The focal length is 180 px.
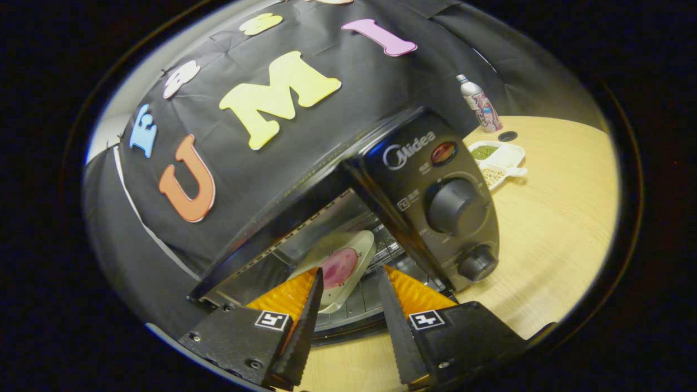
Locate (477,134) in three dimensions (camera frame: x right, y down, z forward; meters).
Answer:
(0.351, -0.192, 0.372)

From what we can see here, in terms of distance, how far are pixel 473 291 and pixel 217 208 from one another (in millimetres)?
723

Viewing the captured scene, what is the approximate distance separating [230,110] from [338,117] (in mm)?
363

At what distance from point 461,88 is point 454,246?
45.9cm

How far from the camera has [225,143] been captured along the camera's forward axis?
1.520 feet

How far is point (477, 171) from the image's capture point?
0.09 metres

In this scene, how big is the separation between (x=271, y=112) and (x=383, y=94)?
0.34 metres

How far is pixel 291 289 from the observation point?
100 mm

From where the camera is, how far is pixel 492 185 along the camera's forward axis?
0.21m

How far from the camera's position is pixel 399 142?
7.8 cm

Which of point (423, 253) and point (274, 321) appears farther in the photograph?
point (423, 253)

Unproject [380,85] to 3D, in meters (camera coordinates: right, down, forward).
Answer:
(0.096, -0.375, 0.441)

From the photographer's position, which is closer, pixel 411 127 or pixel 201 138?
pixel 411 127

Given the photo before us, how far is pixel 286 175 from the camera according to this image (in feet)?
1.68

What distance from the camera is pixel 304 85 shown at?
431 mm

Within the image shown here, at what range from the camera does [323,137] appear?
1.590 feet

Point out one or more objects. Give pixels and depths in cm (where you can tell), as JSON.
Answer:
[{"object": "larger", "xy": [453, 206], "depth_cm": 8.0}, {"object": "bottle", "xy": [480, 104], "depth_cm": 29.2}, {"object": "rack", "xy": [361, 305], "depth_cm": 16.7}, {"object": "plate", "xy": [339, 268]}, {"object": "smaller", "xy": [476, 263], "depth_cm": 9.8}]

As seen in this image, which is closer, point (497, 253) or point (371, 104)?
point (497, 253)
